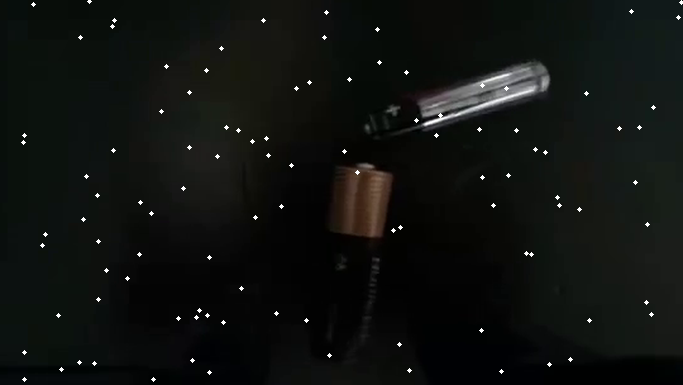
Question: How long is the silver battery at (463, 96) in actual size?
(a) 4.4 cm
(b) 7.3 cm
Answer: a

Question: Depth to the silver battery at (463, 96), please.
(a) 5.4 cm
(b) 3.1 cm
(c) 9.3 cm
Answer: c

